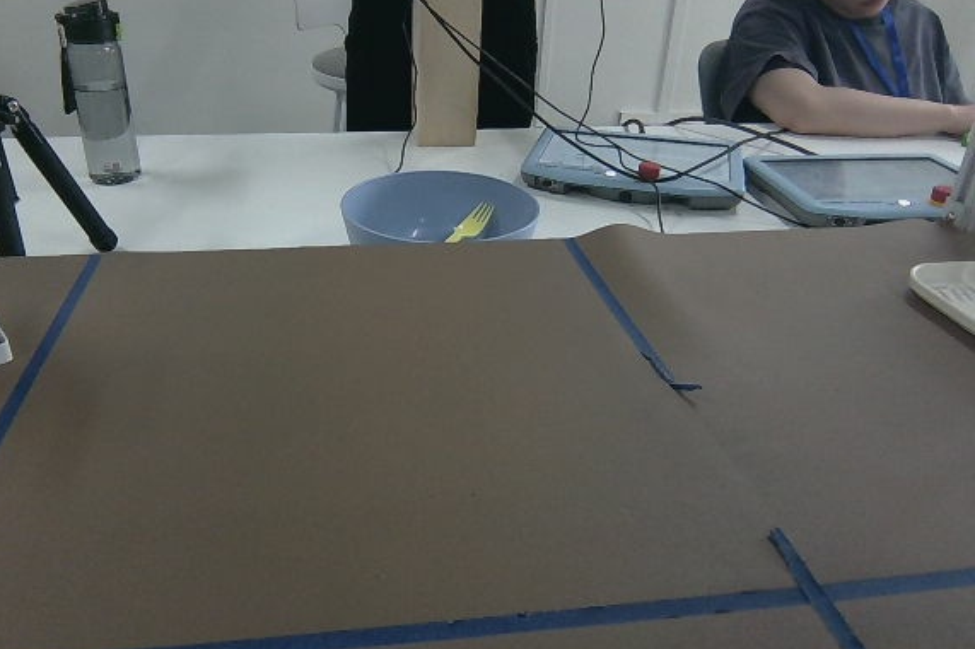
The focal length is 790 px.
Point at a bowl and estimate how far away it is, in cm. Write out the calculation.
Pixel: (400, 207)
Edges: (342, 209), (536, 203)
Apparent size = sqrt((536 - 342)**2 + (209 - 203)**2) = 194 px
Physical size ~ 19.4 cm
Distance from the camera = focal length * physical size / apparent size = 790 * 19.4 / 194 = 79.0 cm
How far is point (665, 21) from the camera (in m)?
2.480
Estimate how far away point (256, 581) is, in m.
0.358
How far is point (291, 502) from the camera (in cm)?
40.3
